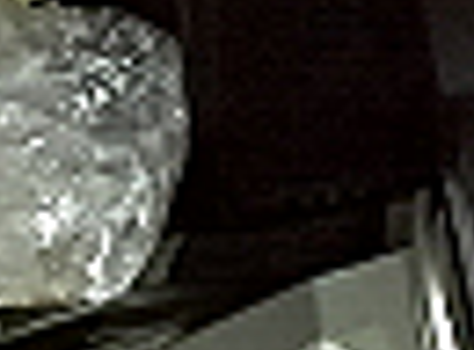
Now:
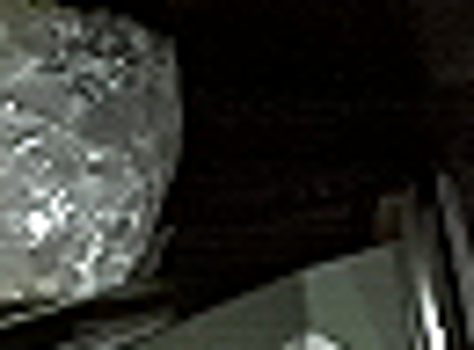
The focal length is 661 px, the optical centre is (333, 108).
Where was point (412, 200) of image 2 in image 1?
[421, 207]
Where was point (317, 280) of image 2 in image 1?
[328, 288]
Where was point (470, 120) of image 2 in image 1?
out of view
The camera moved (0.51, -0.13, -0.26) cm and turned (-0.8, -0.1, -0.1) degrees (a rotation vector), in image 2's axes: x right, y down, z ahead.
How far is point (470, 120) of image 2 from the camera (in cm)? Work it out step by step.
Same point in image 1: out of view, so can't triangulate
Estimated depth ~ 40.0 cm
